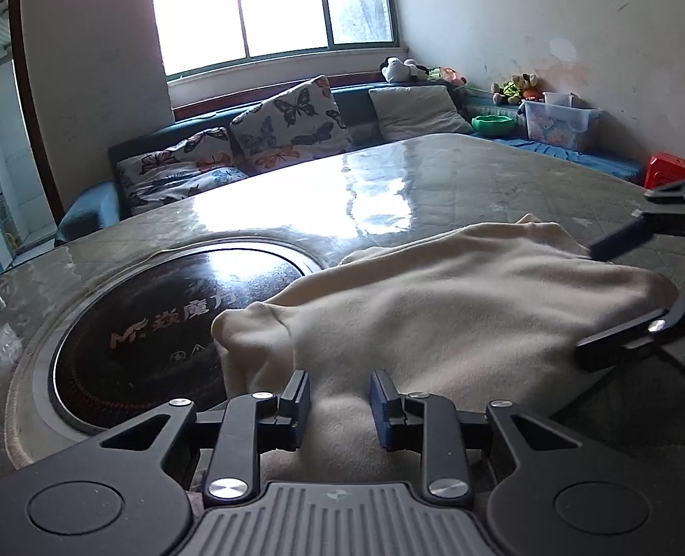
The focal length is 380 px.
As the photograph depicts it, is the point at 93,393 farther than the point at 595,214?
No

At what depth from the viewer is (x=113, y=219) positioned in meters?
1.294

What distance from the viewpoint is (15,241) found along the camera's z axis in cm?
273.8

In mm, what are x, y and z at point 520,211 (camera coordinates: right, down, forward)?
(184, -69, 357)

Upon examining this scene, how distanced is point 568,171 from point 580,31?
1.888m

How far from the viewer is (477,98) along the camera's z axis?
2249mm

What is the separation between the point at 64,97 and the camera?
1426 millimetres

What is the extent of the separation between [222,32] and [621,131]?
269.8cm

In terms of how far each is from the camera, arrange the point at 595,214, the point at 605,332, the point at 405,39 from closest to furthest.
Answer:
the point at 605,332, the point at 595,214, the point at 405,39

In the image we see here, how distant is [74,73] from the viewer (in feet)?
4.596

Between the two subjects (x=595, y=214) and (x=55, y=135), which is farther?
(x=55, y=135)

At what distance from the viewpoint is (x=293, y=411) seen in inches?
4.66

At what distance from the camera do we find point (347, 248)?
0.326m

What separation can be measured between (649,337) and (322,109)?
2.045 meters

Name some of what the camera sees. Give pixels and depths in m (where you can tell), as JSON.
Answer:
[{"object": "round black cooker", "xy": [154, 318], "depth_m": 0.280}, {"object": "green bowl", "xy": [492, 124], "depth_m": 1.944}, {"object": "big table", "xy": [438, 171], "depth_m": 0.503}, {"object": "clear box", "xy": [563, 125]}, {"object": "cream cloth", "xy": [438, 303], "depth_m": 0.202}]

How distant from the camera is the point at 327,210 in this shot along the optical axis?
16.33 inches

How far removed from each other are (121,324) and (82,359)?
4.7cm

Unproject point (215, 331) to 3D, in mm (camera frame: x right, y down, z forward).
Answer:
(-73, 30, 207)
